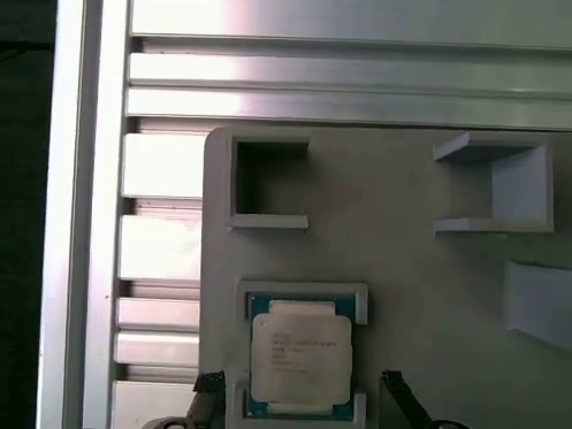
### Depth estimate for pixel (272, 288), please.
roughly 20.0 centimetres

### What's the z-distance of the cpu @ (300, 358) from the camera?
roughly 19.6 centimetres

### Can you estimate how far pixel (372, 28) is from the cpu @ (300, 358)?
roughly 15.9 centimetres

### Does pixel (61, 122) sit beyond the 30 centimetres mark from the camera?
no

